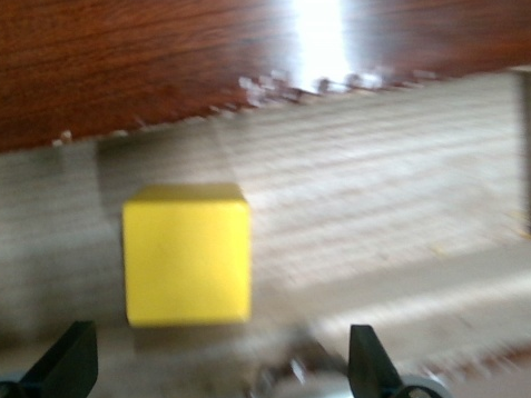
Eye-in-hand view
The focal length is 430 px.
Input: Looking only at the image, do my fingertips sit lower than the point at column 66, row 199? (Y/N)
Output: Y.
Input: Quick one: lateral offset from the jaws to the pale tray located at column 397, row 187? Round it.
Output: 9 cm right, more or less.
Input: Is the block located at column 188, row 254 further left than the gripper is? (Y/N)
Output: Y.
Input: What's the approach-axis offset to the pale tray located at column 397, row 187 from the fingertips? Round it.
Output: 7 cm in the pointing direction.
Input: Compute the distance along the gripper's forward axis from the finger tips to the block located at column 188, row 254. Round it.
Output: Around 1 cm to go.
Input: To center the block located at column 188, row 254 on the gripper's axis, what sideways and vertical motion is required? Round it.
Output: Move the gripper 2 cm left and 3 cm up.
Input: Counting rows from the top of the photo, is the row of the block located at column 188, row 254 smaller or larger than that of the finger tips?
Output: The row number is smaller for the block located at column 188, row 254.
